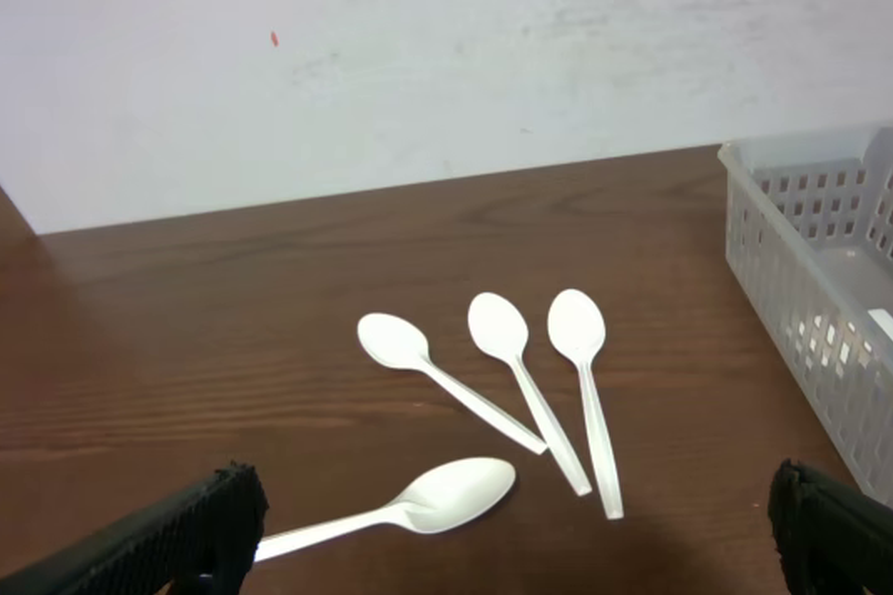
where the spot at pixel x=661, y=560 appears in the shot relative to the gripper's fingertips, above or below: below
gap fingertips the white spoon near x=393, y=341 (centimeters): 29
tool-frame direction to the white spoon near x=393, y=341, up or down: down
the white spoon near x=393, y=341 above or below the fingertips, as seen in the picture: above
